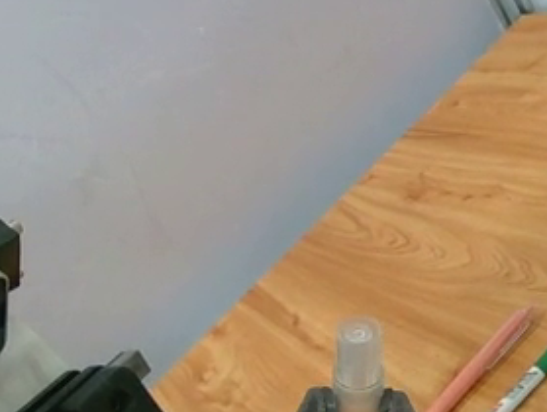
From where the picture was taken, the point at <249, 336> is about 724 mm away.
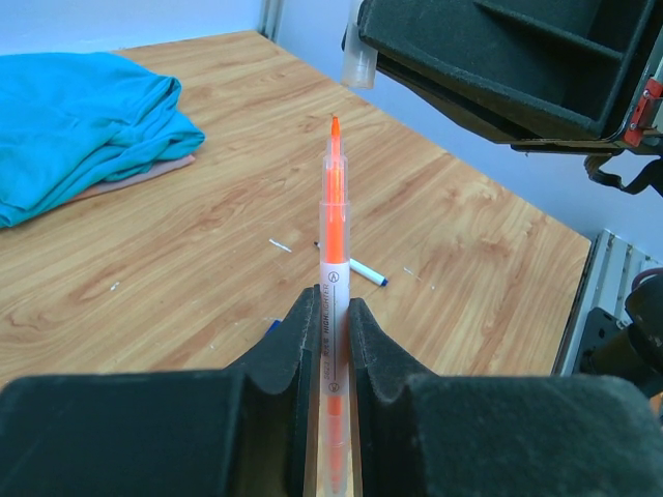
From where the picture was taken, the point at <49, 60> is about 458 mm away.
